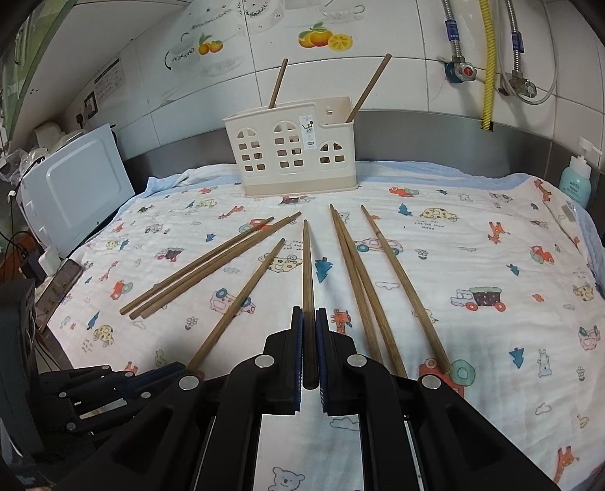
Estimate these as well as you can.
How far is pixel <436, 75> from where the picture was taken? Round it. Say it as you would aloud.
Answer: twelve inches
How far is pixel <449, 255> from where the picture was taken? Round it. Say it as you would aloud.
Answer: nine inches
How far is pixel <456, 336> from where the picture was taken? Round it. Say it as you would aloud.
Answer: six inches
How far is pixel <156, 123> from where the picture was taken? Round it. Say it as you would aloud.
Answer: twenty inches
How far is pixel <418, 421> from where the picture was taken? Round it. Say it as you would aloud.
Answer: two inches
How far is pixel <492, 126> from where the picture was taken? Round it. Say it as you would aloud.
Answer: twelve inches
